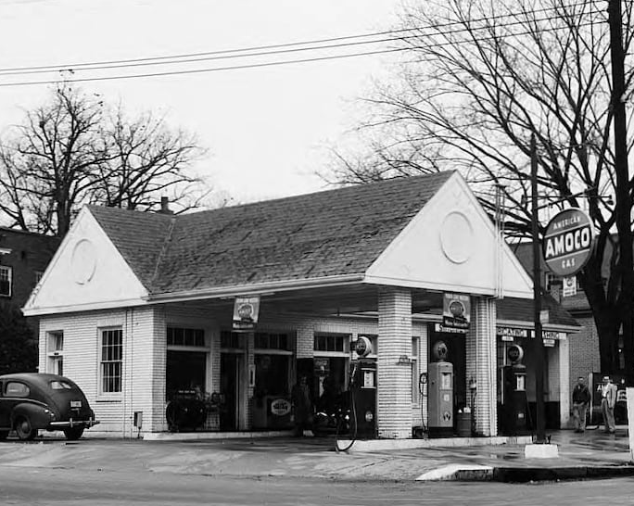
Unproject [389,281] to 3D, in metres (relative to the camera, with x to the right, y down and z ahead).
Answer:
(1.54, 0.60, 24.90)

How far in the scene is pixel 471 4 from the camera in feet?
125

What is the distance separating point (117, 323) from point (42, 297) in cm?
327

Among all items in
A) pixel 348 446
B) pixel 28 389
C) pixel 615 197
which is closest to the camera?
pixel 348 446

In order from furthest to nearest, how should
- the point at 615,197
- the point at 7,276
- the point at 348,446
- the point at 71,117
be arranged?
the point at 71,117
the point at 7,276
the point at 615,197
the point at 348,446

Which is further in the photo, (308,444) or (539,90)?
(539,90)

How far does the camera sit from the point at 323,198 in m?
29.3

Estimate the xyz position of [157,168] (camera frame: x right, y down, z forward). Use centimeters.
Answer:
(-903, -478, 6799)

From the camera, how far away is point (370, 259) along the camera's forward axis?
24862 mm

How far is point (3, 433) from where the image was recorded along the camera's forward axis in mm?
31294

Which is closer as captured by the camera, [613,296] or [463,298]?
[463,298]

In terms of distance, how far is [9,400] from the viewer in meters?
29.9

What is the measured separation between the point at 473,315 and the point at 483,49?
13626 mm

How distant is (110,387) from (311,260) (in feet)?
25.9

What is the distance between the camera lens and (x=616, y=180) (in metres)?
35.5

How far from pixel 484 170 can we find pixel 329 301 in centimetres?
1286

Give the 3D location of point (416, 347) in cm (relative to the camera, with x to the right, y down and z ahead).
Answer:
(315, 300, 3694)

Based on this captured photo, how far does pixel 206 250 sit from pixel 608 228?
1476cm

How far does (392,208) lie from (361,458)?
643 cm

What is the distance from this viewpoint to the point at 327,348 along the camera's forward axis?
33.6m

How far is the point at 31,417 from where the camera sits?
29427 mm

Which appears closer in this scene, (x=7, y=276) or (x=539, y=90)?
(x=539, y=90)

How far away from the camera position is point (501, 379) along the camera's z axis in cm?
2835
